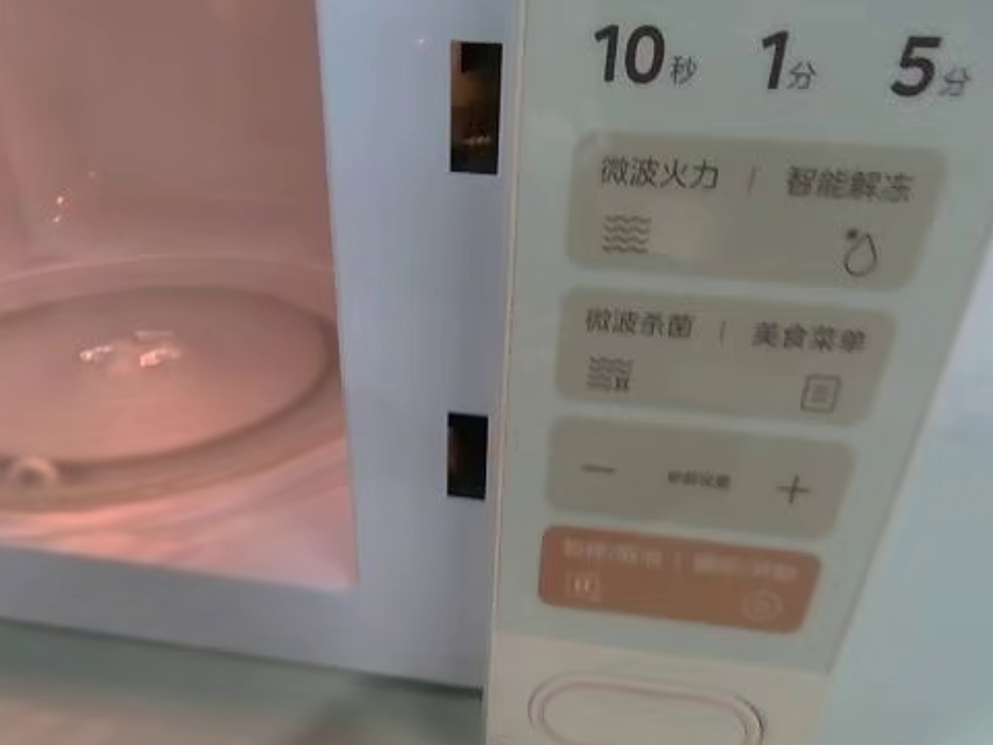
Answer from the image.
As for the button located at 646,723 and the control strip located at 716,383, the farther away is the button.
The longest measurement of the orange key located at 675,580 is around 6 cm.
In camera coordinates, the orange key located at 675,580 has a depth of 18 cm.
